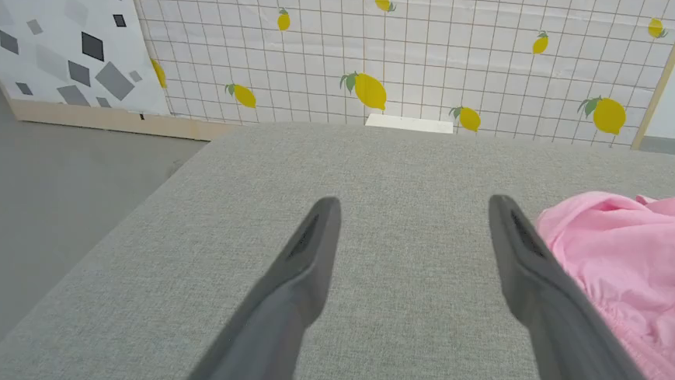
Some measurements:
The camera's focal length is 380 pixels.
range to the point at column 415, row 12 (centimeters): 77.7
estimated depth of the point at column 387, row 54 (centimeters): 84.4
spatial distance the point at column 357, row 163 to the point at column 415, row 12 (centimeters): 54.4
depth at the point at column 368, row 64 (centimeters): 86.9
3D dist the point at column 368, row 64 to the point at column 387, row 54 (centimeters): 5.0
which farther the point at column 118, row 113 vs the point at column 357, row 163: point at column 118, row 113
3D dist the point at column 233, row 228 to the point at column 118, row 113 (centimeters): 98.6
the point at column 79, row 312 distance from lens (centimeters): 27.7
